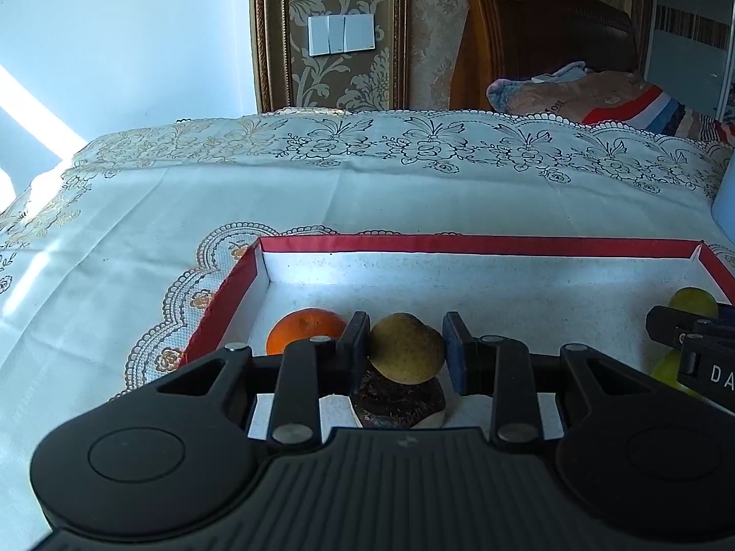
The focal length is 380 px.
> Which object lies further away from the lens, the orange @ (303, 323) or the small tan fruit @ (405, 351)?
The orange.
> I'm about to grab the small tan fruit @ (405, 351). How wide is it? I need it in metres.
Around 0.029 m.
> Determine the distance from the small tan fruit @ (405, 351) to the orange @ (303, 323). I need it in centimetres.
Around 5.8 cm.
